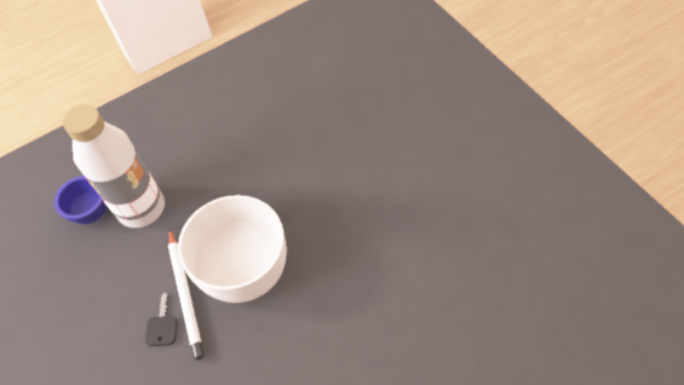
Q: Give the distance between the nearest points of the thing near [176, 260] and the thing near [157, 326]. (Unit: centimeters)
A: 0.8
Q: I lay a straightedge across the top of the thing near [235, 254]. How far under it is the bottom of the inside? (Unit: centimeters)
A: 3.4
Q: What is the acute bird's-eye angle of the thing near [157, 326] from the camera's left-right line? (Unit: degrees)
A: 88
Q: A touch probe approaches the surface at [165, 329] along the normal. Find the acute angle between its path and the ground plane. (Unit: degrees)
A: 90
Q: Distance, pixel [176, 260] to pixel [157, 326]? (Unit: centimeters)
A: 6.4
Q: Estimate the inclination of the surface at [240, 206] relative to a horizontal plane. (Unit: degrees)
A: 87
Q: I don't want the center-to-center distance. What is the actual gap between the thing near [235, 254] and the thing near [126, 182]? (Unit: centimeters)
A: 5.6
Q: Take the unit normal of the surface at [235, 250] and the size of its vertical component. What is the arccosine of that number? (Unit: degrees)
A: 0
